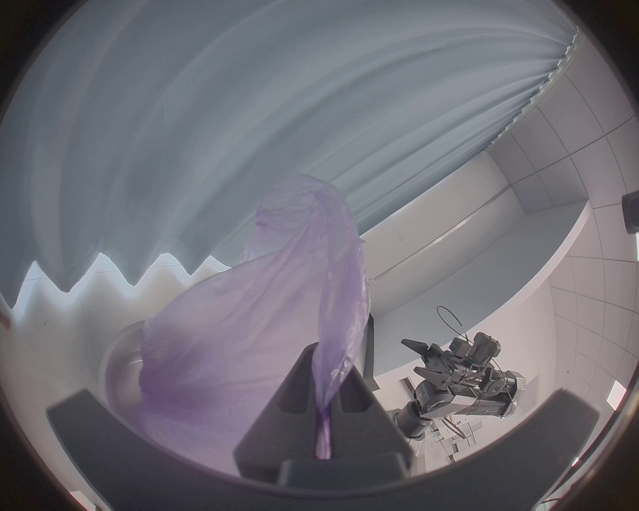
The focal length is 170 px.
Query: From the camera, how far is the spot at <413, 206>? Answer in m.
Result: 1.971
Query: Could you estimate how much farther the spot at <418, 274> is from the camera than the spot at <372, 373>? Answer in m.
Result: 0.906
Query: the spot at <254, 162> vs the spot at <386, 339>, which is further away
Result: spot at <386, 339>
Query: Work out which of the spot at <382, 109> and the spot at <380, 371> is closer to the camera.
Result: spot at <382, 109>
